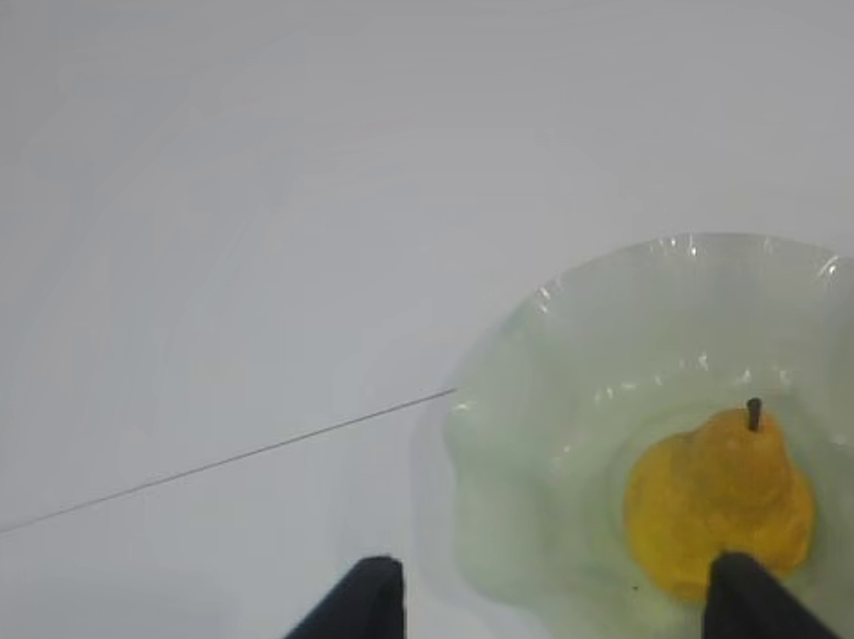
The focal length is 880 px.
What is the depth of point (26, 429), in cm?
50.3
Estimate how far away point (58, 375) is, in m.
0.524
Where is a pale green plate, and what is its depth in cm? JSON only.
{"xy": [653, 337], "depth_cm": 42.9}
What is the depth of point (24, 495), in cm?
47.5
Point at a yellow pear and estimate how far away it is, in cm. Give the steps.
Pixel: (717, 490)
Edges: (630, 552), (799, 471)
Size in the image = √((799 − 630)² + (552 − 471)²) = 187 px
Physical size ≈ 7.2 cm
Depth = focal length × physical size ÷ size in the image = 880 × 7.2 ÷ 187 = 33.9 cm
